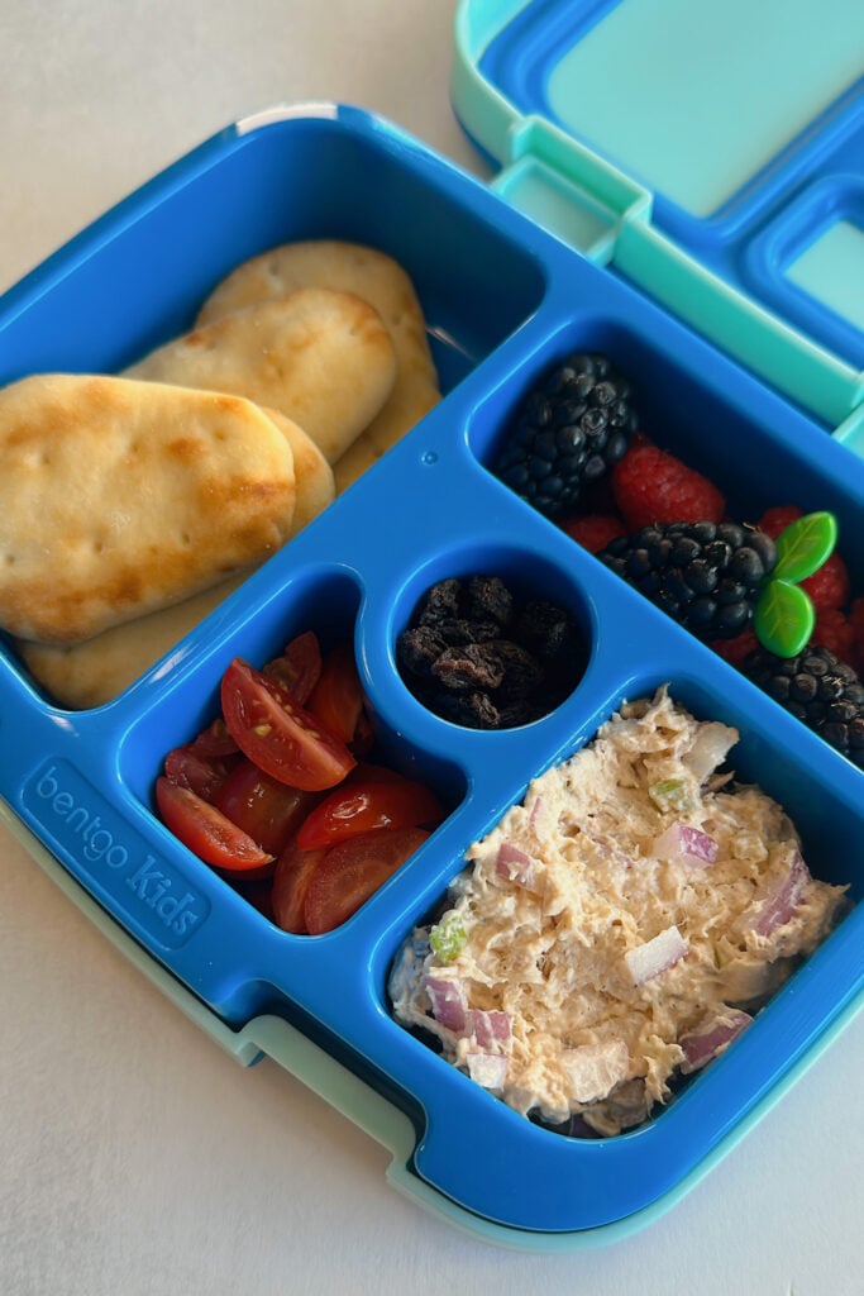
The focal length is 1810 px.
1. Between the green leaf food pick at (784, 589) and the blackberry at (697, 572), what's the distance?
0.6 inches
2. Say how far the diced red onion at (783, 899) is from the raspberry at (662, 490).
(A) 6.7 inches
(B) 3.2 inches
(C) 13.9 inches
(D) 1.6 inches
(B)
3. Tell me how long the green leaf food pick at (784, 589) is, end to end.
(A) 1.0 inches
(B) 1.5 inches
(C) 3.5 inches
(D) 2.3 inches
(A)
